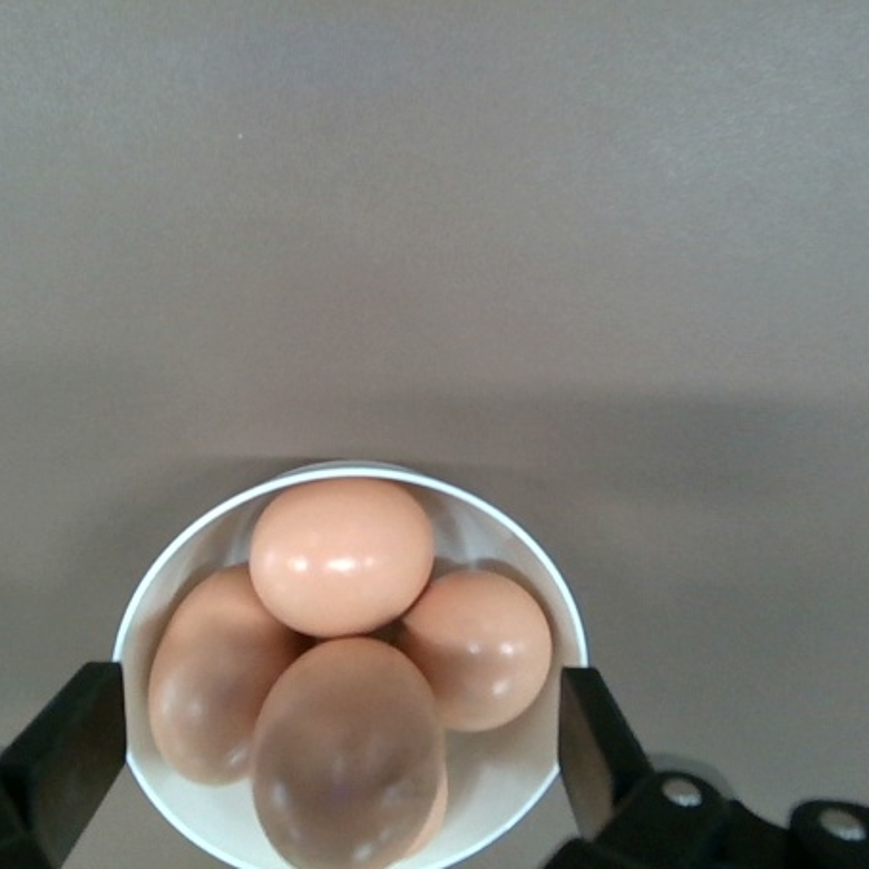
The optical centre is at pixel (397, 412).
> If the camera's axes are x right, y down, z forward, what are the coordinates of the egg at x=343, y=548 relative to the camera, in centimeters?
[-1.2, 3.1, 17.1]
